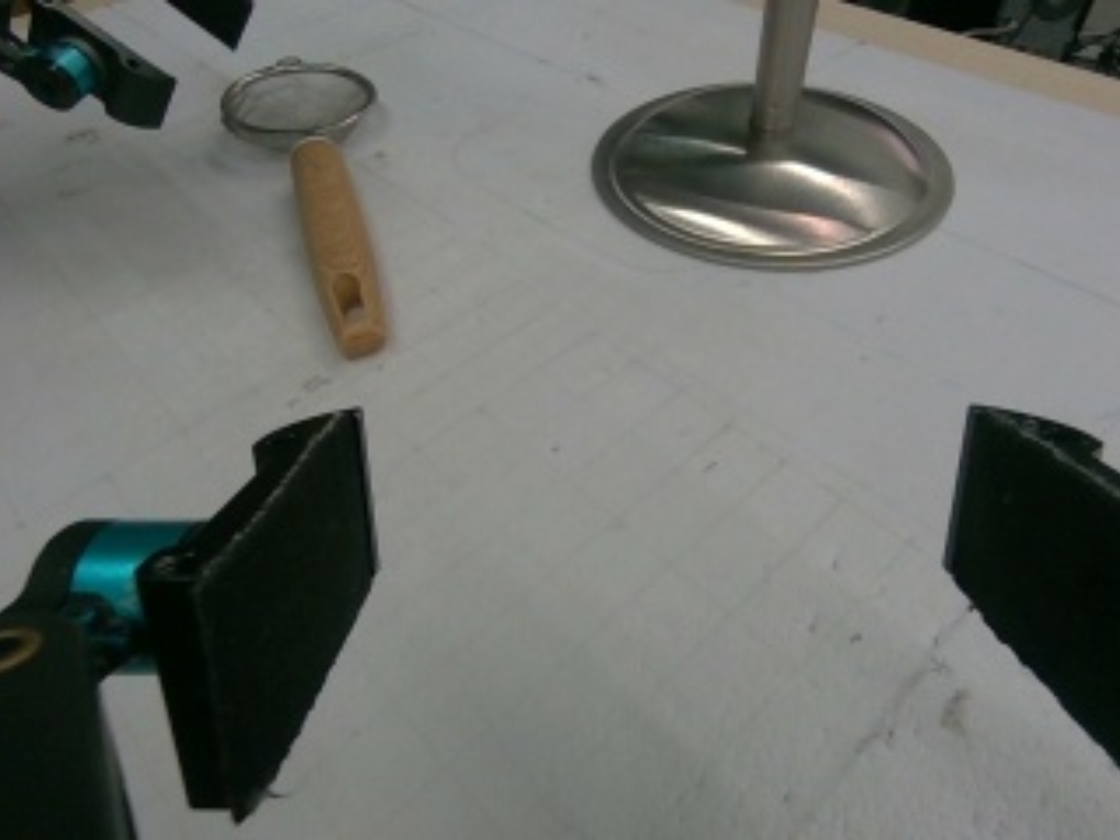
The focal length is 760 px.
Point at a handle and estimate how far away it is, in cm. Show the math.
Pixel: (341, 253)
Edges: (311, 252), (369, 240)
Size in pixels = sqrt((369 - 311)^2 + (252 - 240)^2) = 59 px
Actual size ≈ 2.1 cm
Distance = focal length * actual size / size in pixels = 760 * 2.1 / 59 = 27.1 cm
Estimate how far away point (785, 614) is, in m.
0.184
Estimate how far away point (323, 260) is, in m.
0.268
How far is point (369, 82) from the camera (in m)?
0.380
